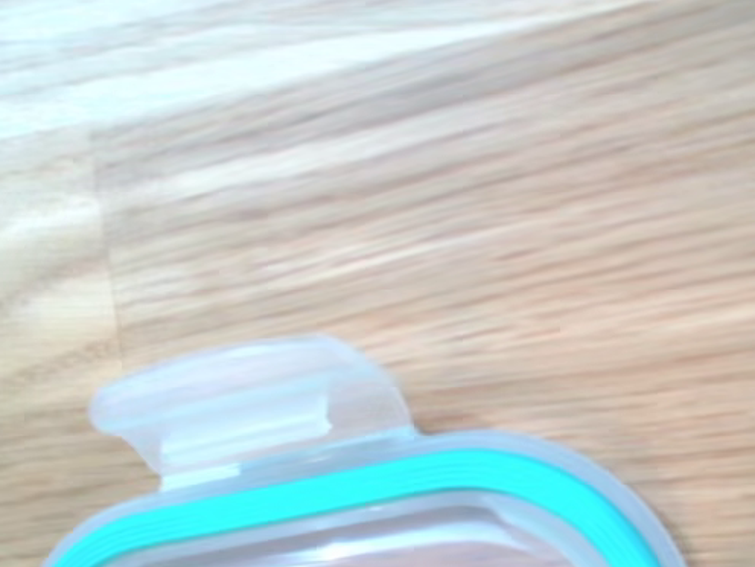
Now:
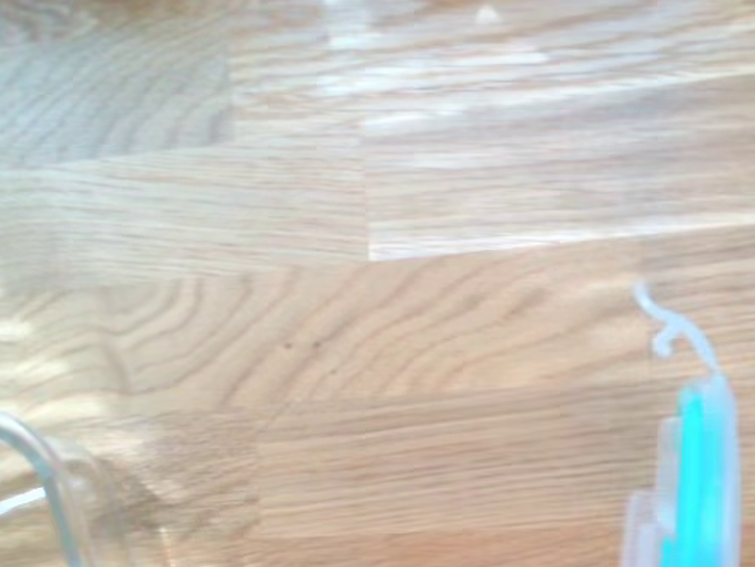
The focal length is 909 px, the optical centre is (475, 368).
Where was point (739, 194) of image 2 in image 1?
[244, 24]
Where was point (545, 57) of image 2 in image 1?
out of view
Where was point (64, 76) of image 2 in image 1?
out of view
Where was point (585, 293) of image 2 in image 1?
[9, 238]
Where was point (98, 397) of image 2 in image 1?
out of view
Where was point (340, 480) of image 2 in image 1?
out of view
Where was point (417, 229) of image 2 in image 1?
out of view
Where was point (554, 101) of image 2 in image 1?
out of view
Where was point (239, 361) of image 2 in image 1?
out of view
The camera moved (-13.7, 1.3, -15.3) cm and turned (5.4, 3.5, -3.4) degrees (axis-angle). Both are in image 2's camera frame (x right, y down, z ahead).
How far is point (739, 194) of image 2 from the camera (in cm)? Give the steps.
In image 1: (244, 24)
Lens distortion: small
With the camera's turn undone = (244, 24) rotated by (-5.4, -3.5, 3.4) degrees = (210, 100)
Disparity in x = 210 - 739 = -529 px
Pixels from centre = 210 - 475 = -265 px
Depth = (focal length × move right - pixels from centre × move ahead) / disparity = (909 × (-13.7) - (-265) × (-15.3)) / (-529) = (-12453.3 - 4054.5) / (-529) = -16507.8 / (-529) = 31.2 cm
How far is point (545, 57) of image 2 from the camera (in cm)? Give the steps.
In image 1: out of view, so can't triangulate
Depth ≈ 33.0 cm
